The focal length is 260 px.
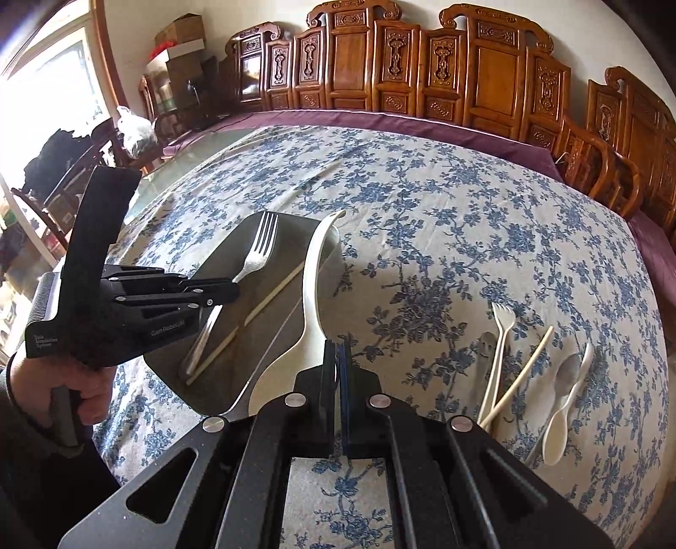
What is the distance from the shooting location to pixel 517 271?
0.260m

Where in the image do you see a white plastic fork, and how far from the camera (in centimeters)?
[501,338], 20.2 centimeters

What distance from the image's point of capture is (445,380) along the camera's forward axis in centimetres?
20.0

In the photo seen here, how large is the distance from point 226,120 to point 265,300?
1608 mm

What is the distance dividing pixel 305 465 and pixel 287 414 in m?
0.141

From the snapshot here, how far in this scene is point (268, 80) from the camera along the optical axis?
1.191 metres

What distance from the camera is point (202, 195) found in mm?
450

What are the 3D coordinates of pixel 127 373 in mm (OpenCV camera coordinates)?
(-251, 107, 225)

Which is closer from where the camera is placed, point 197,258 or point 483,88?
point 197,258

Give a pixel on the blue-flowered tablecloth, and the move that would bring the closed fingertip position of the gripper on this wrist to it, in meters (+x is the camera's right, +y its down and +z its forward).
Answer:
(423, 203), offset (0.125, -0.156, 0.224)

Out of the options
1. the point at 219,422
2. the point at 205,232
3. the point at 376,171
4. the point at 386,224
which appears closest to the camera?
the point at 219,422

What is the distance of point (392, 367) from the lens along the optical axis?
21.5 cm

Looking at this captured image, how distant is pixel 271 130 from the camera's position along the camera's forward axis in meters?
0.645

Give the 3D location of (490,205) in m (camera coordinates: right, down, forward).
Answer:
(0.241, -0.125, 0.342)

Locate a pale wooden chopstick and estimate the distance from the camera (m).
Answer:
[271, 296], 0.272 m

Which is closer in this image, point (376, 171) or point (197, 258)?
point (197, 258)

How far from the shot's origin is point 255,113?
1319 millimetres

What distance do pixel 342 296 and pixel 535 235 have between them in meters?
0.301

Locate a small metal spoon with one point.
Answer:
[564, 372]

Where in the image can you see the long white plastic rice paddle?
(311, 292)

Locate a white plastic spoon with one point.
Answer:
(560, 435)

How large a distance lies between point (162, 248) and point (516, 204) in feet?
1.949

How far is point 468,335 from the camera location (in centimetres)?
22.3
